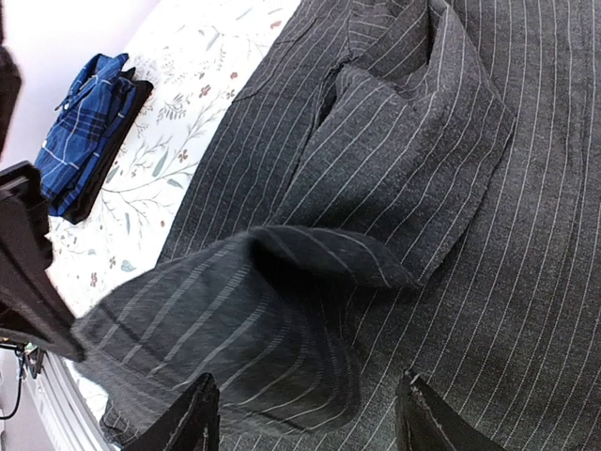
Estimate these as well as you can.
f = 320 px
Say the depth of the point at <462, 103>.
a: 0.242m b: 0.135m c: 0.075m d: 0.434m
=> b: 0.135m
What's the depth to the point at <214, 197>?
a: 0.240m b: 0.129m
=> a: 0.240m
Guess how far the point at <537, 245> is from the lens.
a: 0.074m b: 0.041m c: 0.135m d: 0.246m
=> c: 0.135m
depth from camera for the point at <476, 25>
a: 0.104m b: 0.181m
=> b: 0.181m
